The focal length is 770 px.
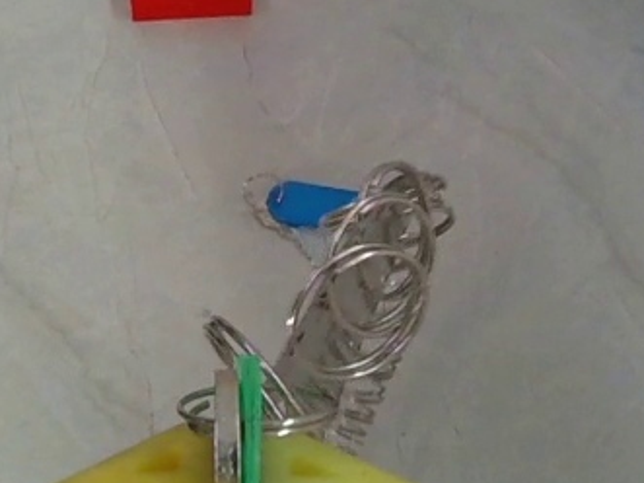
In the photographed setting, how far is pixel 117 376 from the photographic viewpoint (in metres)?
0.29

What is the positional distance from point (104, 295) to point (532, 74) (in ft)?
0.79

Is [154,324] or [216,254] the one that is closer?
[154,324]

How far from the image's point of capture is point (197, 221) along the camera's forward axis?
0.33 metres

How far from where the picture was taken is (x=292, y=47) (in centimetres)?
38.9

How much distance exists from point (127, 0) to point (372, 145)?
0.515 ft

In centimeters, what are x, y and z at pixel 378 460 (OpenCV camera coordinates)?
(1.9, 7.8, 28.3)

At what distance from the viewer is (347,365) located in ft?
0.45

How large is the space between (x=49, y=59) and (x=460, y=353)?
23.9 centimetres

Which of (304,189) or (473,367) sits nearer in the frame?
(473,367)

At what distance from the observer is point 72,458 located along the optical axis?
26.8cm

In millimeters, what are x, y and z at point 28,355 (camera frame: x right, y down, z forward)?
(-112, 44, 285)

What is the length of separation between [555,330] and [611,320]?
0.080 ft

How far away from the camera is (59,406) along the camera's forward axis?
0.28 metres

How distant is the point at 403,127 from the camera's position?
1.208ft

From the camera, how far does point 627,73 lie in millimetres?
404

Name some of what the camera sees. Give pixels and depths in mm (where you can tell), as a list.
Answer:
- silvery keyring [368, 291]
- green key [248, 400]: 80 mm
- blue key [310, 203]: 330 mm

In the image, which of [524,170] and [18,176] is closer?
[18,176]
